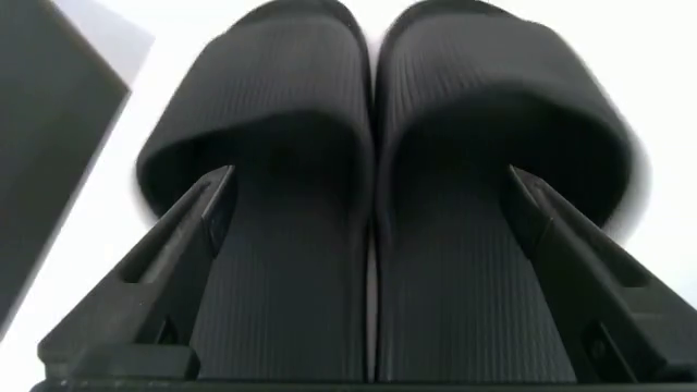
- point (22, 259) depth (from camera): 378 millimetres.
